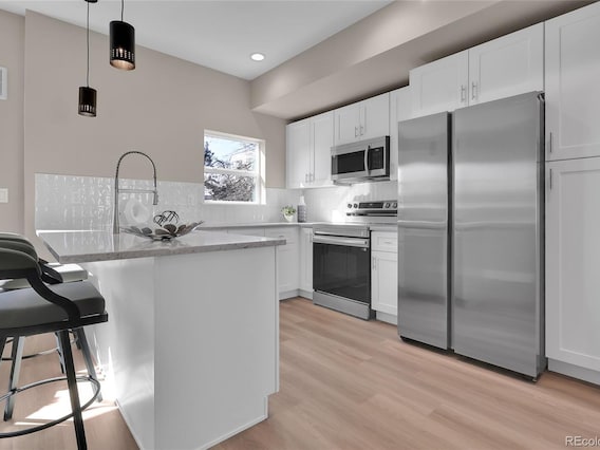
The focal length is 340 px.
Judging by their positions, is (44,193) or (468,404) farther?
(44,193)

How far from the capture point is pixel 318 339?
286cm

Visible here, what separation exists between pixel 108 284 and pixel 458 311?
2.34m

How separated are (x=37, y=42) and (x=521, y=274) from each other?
4208 mm

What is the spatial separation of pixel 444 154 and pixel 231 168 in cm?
271

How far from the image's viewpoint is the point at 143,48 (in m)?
3.50

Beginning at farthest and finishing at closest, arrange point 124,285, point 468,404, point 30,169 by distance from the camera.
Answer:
point 30,169 → point 468,404 → point 124,285

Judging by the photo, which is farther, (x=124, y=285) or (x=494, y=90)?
(x=494, y=90)

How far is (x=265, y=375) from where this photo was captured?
1.71m

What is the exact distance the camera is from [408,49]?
9.04 feet

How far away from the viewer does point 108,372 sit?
198cm

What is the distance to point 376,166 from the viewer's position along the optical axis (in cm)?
358

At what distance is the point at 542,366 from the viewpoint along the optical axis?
229 centimetres

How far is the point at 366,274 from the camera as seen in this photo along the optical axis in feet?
11.1

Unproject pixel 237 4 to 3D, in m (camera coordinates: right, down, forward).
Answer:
(-0.52, -1.81, 2.80)

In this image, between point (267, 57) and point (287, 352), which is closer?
point (287, 352)

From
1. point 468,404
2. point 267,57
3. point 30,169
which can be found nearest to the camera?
point 468,404

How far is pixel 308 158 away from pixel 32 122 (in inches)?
113

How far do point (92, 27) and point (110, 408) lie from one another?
325 centimetres

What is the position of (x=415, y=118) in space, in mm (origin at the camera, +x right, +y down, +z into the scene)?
(925, -850, 2745)

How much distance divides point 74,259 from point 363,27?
9.59 feet

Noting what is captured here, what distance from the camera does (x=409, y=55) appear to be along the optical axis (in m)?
2.87

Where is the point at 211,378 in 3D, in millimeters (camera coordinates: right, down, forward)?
(-389, 677, 1497)
